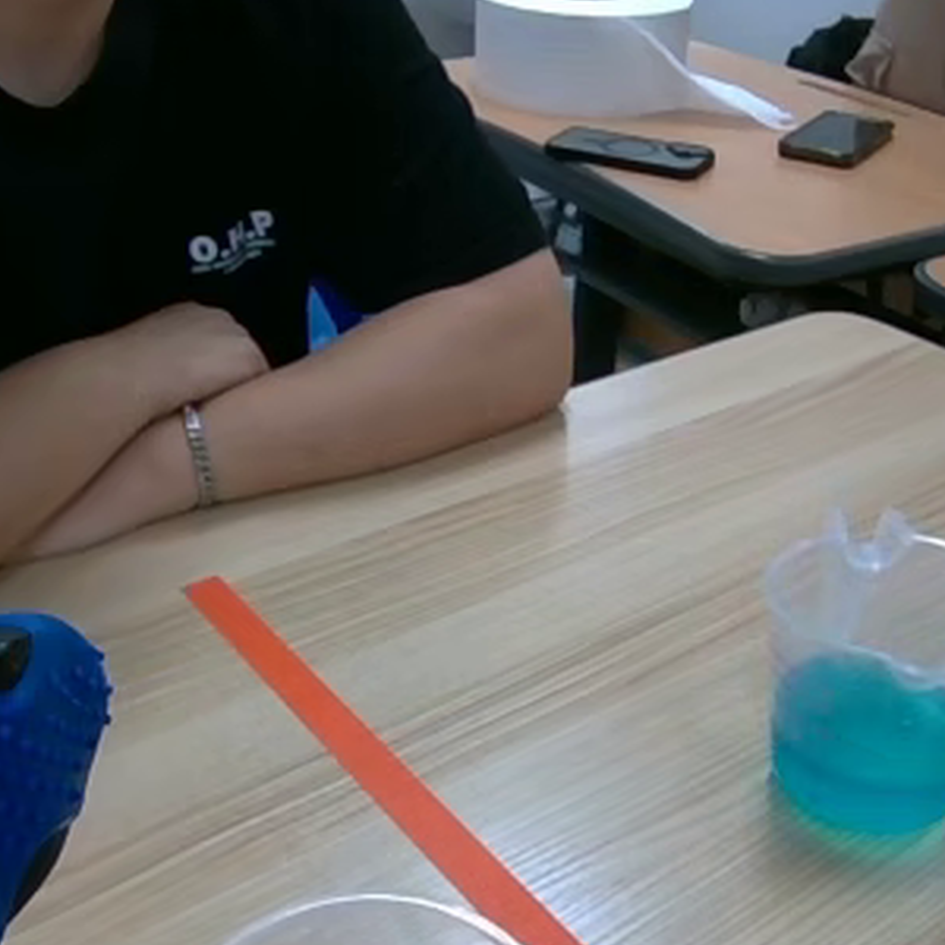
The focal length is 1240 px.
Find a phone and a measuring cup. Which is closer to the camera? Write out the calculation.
Phone: pixel (842, 140), depth: about 120.5 cm
Measuring cup: pixel (905, 628), depth: about 48.9 cm
Comparison: 48.9 < 120.5
Answer: measuring cup
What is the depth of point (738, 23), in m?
2.52
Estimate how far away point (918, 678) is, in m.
0.41
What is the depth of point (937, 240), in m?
1.06
